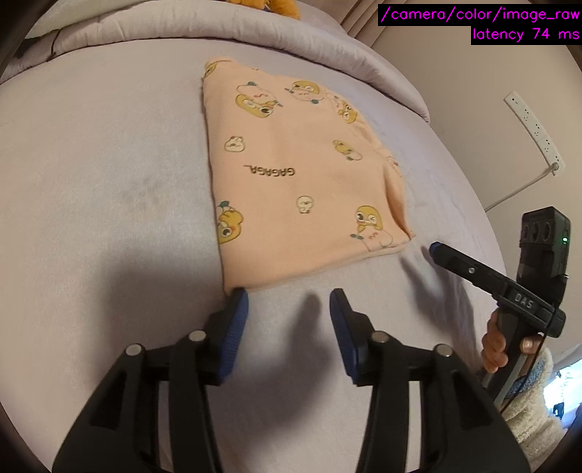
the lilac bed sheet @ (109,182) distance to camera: 0.110 m
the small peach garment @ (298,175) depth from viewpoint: 0.157 m
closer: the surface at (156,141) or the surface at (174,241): The surface at (174,241)
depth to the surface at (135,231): 0.108 m
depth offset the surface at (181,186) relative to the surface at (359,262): -0.038 m
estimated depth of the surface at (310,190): 0.159 m
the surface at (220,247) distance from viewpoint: 0.126 m
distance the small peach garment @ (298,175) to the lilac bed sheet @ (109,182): 0.136 m
